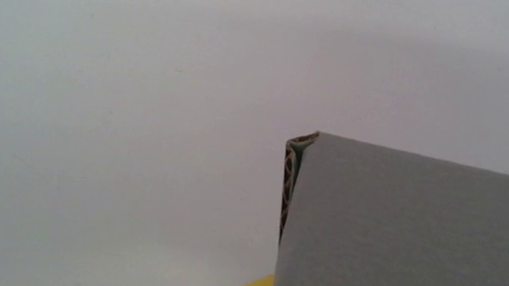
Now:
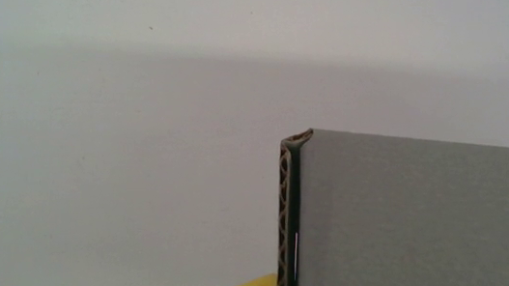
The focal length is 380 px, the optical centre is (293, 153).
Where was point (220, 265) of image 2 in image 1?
[226, 260]
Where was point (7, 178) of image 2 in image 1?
[38, 117]
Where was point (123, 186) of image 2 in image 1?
[145, 149]
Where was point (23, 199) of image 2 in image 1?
[47, 142]
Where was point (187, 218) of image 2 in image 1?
[204, 199]
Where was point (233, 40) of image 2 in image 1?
[312, 2]
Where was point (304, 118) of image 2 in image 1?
[375, 108]
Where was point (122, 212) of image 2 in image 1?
[137, 176]
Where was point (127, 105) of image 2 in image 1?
[174, 61]
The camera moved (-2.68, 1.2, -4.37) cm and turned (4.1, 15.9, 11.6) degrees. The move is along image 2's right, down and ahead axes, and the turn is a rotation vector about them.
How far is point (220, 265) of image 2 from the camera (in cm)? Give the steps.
In image 1: (226, 260)
Lens distortion: small
Corrected for the turn = (226, 260) rotated by (-4.1, -15.9, -11.6) degrees = (136, 325)
Parallax in x = 136 - 220 = -84 px
Pixels from centre = 136 - 293 = -157 px
Depth = (focal length × move right - pixels from centre × move ahead) / parallax = (380 × (-2.68) - (-157) × (-4.37)) / (-84) = (-1018.4 - 686.09) / (-84) = -1704.49 / (-84) = 20.3 cm
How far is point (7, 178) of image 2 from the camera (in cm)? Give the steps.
In image 1: (38, 117)
Lens distortion: small
Corrected for the turn = (38, 117) rotated by (-4.1, -15.9, -11.6) degrees = (-156, 218)
Parallax in x = -156 - 7 = -163 px
Pixels from centre = -156 - 293 = -449 px
Depth = (focal length × move right - pixels from centre × move ahead) / parallax = (380 × (-2.68) - (-449) × (-4.37)) / (-163) = (-1018.4 - 1962.13) / (-163) = -2980.53 / (-163) = 18.3 cm
